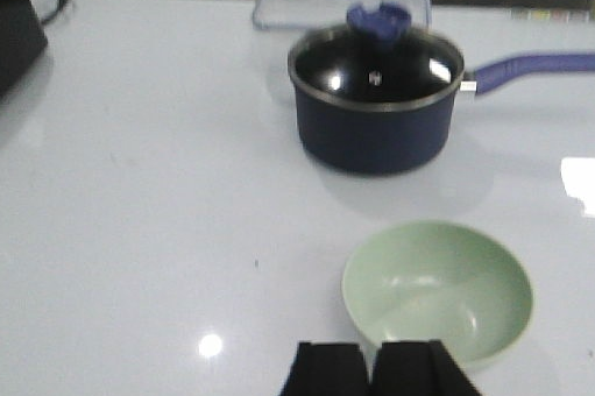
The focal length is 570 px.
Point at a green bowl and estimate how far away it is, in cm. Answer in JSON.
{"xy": [424, 281], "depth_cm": 47.6}
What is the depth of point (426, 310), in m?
0.457
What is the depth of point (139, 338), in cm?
43.5
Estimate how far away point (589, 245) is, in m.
0.515
